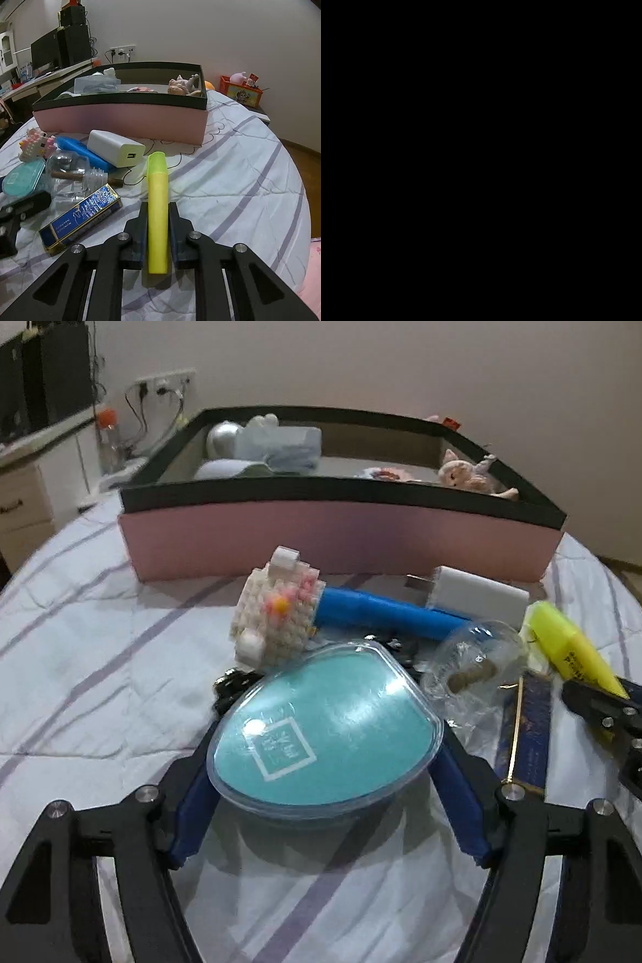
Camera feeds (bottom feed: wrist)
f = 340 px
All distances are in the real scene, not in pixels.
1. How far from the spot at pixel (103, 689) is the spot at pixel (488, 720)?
16.9 centimetres
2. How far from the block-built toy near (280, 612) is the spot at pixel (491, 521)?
14.4 centimetres
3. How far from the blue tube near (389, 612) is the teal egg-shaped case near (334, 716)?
6.7 centimetres
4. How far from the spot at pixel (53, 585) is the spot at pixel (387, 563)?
21.4 centimetres
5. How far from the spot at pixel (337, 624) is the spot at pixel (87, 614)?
13.6 centimetres
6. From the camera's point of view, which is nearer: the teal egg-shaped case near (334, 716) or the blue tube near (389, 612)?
The teal egg-shaped case
